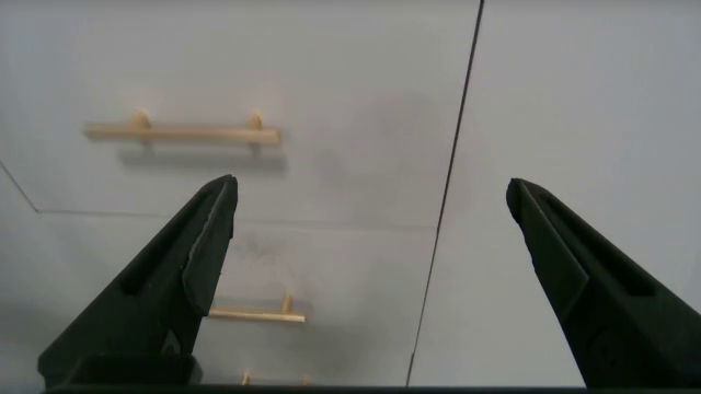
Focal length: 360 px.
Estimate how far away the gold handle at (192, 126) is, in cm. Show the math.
Actual size ≈ 15.6 cm
Opposite edges: (87, 124), (277, 129)
Size in the image = √((277 - 87)² + (129 - 124)²) = 190 px
Distance from the camera = focal length · actual size / size in the image = 360 · 15.6 / 190 = 29.6 cm
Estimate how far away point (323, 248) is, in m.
0.387
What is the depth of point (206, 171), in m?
0.319
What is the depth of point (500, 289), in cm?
43.4
